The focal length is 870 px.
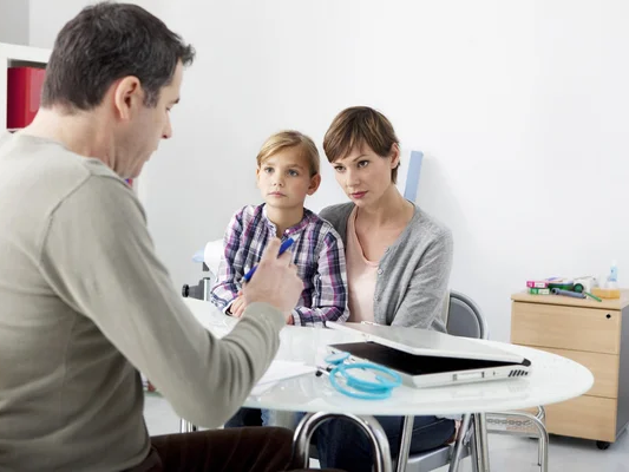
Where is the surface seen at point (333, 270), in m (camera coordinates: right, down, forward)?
(0.05, 0.09, 2.22)

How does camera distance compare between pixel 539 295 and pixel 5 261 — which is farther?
pixel 539 295

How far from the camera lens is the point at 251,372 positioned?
117cm

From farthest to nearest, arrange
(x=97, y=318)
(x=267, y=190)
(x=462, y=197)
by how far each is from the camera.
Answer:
(x=462, y=197), (x=267, y=190), (x=97, y=318)

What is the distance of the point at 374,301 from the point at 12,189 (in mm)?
1266

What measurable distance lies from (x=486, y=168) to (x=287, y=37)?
131 centimetres

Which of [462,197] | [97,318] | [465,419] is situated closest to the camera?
[97,318]

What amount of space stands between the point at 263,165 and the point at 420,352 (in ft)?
3.43

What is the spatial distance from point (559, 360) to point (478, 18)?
9.31ft

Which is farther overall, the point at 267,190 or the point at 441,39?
the point at 441,39

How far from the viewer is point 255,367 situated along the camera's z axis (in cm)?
118

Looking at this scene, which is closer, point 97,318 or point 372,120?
point 97,318

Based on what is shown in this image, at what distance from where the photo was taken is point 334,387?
1.48 metres

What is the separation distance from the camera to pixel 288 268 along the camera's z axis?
4.53ft

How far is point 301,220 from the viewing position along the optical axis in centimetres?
235

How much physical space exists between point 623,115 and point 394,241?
2248mm

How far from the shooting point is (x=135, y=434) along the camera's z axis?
123cm

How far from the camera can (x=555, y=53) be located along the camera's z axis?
13.5ft

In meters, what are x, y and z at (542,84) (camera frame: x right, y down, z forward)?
(1.10, -0.73, 4.15)

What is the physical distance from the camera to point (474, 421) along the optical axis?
1.89m

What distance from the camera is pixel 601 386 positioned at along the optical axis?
3.49 metres

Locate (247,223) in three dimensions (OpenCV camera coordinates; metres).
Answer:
(-0.18, -0.03, 2.38)

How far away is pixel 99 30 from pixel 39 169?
23 cm
